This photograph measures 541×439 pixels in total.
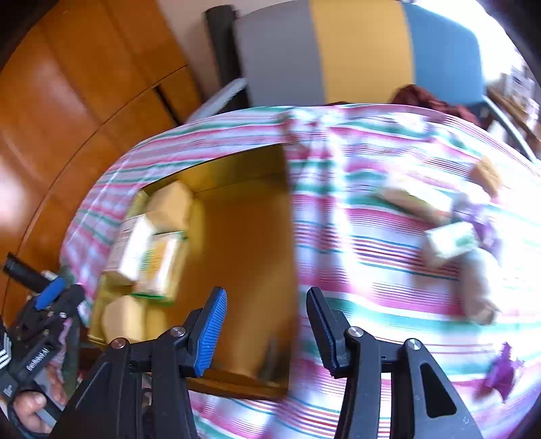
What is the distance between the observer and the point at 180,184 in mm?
302

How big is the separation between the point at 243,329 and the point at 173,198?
0.206 meters

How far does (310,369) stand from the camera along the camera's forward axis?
0.504 ft

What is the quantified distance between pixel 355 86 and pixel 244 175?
734 millimetres

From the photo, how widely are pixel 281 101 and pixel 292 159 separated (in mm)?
722

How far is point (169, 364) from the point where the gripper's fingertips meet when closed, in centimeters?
8.2

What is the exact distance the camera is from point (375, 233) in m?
0.209

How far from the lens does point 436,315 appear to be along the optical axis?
14.3 cm

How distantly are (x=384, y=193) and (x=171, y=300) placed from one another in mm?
298

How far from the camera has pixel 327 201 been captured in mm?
242

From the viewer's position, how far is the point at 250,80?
0.787 m

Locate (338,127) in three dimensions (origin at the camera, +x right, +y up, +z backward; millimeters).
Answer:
(132, 198, -325)

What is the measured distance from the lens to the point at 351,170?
0.898 feet

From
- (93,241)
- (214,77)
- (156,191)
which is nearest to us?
(156,191)

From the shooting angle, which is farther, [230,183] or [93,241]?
[93,241]

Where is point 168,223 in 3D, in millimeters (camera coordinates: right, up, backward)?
(-143, 18, -281)

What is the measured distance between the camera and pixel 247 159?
0.282 metres

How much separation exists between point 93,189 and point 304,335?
0.900 m

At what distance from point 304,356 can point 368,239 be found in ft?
0.451

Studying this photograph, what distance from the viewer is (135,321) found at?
20.7 centimetres

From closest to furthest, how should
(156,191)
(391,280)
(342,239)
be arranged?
1. (391,280)
2. (342,239)
3. (156,191)

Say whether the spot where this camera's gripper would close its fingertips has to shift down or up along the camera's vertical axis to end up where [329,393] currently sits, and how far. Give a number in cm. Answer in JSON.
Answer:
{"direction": "down", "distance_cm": 10.1}

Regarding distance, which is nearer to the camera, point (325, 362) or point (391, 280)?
point (325, 362)

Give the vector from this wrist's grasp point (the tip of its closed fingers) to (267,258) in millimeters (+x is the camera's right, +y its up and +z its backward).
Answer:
(1, 11, -103)

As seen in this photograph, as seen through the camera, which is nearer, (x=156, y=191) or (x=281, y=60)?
(x=156, y=191)

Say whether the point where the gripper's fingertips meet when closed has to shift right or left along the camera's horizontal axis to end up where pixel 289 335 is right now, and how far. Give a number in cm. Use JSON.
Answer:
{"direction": "right", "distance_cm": 2.1}

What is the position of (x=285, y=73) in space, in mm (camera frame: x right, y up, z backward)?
(84, 713, -702)
